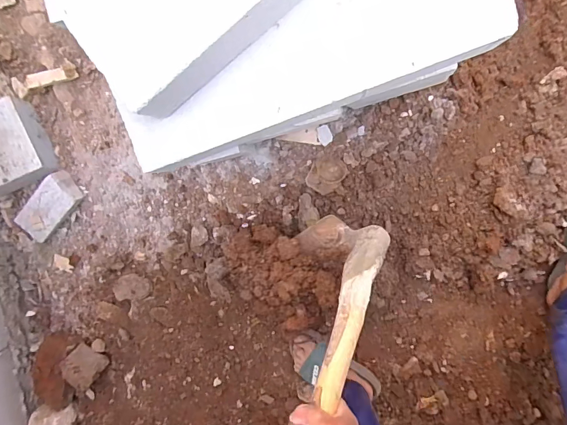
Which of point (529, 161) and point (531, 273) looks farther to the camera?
point (531, 273)

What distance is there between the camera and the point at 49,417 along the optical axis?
3.709 ft

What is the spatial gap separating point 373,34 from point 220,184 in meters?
0.53

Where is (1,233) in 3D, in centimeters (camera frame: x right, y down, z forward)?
(-83.8, 6.2, 112.8)

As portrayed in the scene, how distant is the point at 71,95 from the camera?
1020mm

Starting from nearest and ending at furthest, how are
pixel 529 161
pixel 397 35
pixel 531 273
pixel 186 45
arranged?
pixel 186 45 < pixel 397 35 < pixel 529 161 < pixel 531 273

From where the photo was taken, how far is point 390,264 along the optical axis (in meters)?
0.91

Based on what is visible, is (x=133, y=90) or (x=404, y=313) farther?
(x=404, y=313)

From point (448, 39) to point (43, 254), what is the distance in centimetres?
119.2

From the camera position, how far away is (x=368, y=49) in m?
0.55

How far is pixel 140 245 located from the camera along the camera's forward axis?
1067 mm

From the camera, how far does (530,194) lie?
2.683 ft

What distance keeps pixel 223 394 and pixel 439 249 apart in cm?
69.3

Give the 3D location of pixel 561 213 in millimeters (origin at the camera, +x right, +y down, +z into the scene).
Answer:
(607, 1, 821)

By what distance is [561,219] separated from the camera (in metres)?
0.83

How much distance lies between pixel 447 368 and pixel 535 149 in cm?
56.6

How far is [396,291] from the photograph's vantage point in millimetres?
935

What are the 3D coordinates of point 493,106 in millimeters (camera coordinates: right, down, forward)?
(479, -243, 856)

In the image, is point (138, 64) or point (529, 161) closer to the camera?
point (138, 64)

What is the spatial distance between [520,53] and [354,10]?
0.54 metres

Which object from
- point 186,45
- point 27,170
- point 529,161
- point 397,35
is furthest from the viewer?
point 27,170

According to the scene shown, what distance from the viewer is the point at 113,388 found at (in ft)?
3.78

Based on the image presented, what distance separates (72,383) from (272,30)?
3.693 feet
